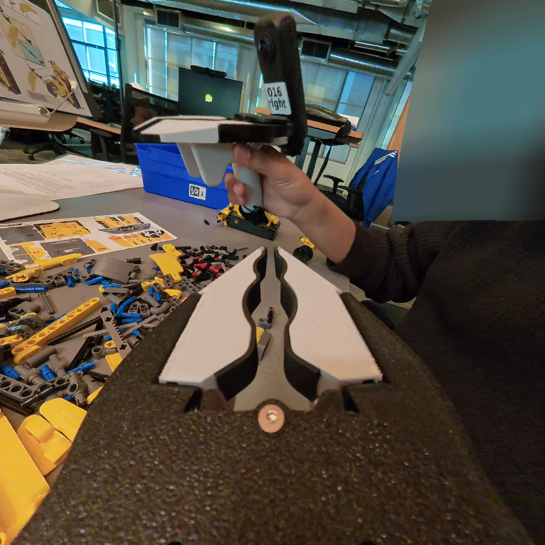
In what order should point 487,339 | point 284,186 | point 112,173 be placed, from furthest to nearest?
point 112,173
point 284,186
point 487,339

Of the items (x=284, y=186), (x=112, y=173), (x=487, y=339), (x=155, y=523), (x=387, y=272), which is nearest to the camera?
(x=155, y=523)

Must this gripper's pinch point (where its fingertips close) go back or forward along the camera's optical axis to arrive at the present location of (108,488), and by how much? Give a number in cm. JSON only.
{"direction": "back", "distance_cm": 11.1}

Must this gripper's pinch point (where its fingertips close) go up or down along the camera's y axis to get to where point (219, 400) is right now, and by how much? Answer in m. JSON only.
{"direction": "down", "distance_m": 0.047}

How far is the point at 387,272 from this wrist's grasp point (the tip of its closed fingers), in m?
0.300

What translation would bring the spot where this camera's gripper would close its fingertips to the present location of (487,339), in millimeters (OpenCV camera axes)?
(170, 67, 28)

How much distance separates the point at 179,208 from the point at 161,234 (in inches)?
5.97

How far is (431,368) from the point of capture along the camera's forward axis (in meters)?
0.224

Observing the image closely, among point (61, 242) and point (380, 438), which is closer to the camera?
point (380, 438)

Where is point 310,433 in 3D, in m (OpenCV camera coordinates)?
(0.008, 0.035, 0.049)

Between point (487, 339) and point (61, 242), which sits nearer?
point (487, 339)

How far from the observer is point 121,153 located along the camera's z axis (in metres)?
1.803

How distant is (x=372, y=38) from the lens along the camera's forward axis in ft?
12.794

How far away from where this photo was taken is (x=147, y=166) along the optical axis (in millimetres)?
525

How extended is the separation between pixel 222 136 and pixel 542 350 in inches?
11.38

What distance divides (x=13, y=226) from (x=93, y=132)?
214.5 cm

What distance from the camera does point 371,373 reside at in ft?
0.214

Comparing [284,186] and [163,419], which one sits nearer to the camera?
[163,419]

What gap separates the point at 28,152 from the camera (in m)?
3.035

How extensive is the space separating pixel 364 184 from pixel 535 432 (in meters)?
2.371

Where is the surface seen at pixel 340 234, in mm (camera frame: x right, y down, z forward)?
(105, -59, 354)

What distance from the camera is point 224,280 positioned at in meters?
0.103

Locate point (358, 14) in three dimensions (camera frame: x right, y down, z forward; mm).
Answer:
(1358, -4079, 3616)

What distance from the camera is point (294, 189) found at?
284mm

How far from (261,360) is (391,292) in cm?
28.4

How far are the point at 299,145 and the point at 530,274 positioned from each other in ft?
0.846

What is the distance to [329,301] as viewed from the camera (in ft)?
0.301
